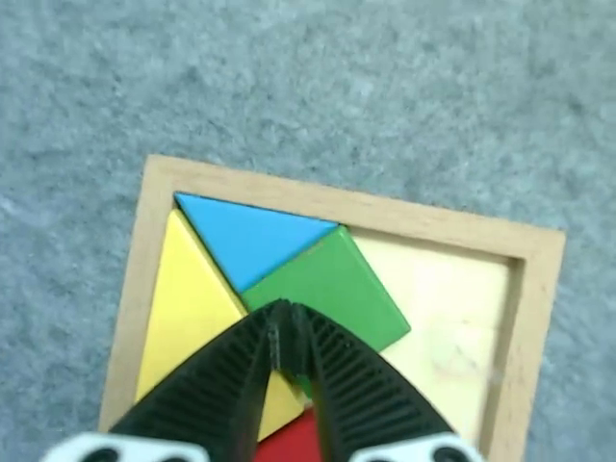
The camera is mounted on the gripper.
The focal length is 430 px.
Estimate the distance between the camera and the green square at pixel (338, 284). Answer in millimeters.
125 millimetres
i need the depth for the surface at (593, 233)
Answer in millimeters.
128 millimetres
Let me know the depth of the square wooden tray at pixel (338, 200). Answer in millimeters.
127 millimetres
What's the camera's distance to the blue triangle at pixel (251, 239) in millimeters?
127 millimetres
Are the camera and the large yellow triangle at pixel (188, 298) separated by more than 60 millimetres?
yes
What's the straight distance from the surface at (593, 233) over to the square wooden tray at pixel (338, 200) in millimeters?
75 millimetres
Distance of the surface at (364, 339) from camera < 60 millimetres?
no
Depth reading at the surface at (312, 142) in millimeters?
133 millimetres
